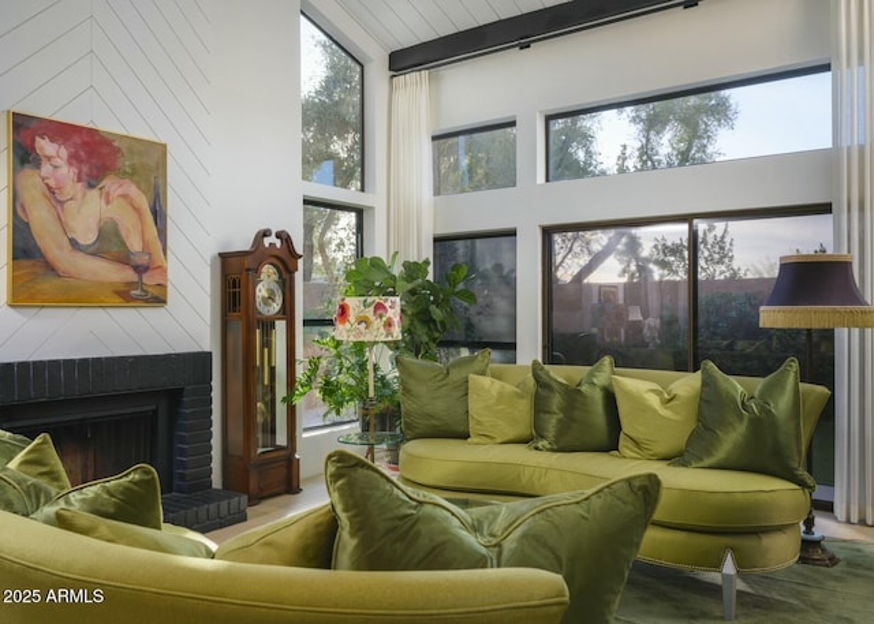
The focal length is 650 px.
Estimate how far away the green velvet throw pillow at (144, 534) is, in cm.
107.1
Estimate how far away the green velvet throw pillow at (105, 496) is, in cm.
127.5
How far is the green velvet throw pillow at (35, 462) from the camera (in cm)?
169.5
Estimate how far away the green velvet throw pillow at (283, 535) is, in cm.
109.0
